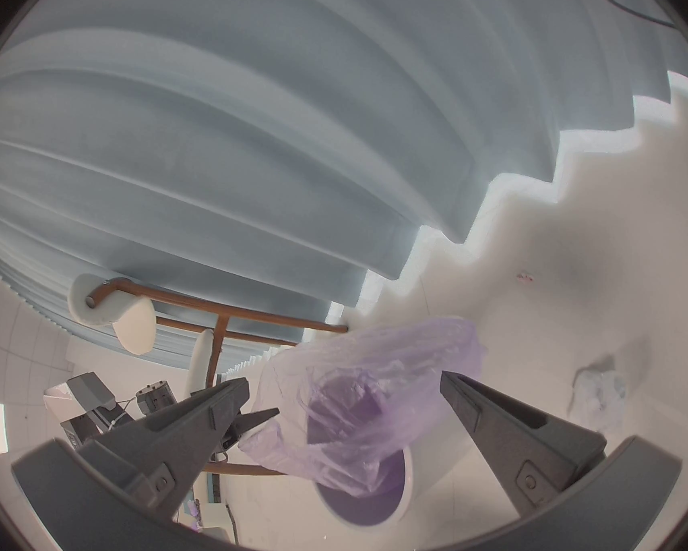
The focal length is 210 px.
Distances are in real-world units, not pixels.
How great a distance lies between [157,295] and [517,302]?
804 millimetres

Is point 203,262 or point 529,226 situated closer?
point 529,226

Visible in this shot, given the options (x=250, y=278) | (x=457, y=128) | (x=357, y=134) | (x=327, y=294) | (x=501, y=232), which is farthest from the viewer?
(x=327, y=294)

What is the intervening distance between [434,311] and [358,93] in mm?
441

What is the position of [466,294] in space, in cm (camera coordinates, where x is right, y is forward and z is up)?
(26.2, 40.6, -3.9)

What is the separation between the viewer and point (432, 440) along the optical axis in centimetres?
34.7

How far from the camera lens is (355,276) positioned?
0.623 metres

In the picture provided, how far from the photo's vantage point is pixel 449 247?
47.2 cm

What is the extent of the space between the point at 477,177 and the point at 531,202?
0.128 m

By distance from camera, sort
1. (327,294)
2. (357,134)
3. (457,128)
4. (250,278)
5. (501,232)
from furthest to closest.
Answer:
1. (327,294)
2. (250,278)
3. (501,232)
4. (457,128)
5. (357,134)

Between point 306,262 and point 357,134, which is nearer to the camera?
point 357,134

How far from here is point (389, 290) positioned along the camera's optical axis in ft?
1.934

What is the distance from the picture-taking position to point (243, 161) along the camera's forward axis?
286mm

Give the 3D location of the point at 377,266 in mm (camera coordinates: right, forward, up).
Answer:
(76, 478, 20)

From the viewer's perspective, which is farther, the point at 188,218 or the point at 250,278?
the point at 250,278

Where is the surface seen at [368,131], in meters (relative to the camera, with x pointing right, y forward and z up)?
(0.030, 0.221, 0.174)

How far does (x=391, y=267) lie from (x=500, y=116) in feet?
1.232

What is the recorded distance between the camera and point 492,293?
35.9 centimetres

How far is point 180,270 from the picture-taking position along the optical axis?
0.512 meters

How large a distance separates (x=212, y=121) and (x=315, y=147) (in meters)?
0.169

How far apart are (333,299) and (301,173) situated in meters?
0.370

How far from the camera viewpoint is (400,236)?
485mm

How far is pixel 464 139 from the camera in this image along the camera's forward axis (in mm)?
303
